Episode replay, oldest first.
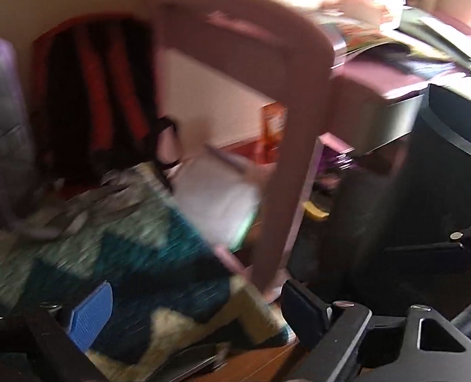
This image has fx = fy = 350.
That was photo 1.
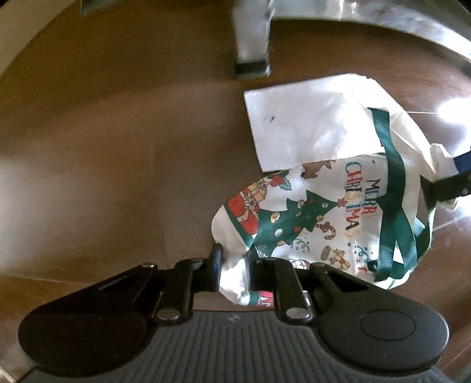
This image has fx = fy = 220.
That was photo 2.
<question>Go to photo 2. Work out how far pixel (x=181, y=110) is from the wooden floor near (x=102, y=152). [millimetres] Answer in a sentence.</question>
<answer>They're about 106 mm apart.</answer>
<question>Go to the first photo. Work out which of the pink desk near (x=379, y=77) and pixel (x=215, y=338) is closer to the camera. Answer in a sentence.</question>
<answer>The pink desk near (x=379, y=77) is in front.</answer>
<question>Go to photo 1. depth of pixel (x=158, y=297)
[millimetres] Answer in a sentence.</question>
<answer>It's roughly 536 mm from the lens.</answer>
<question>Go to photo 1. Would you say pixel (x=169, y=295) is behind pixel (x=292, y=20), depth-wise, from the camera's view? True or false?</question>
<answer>True</answer>
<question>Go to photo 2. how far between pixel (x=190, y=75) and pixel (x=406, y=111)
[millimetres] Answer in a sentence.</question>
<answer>The distance is about 259 mm.</answer>
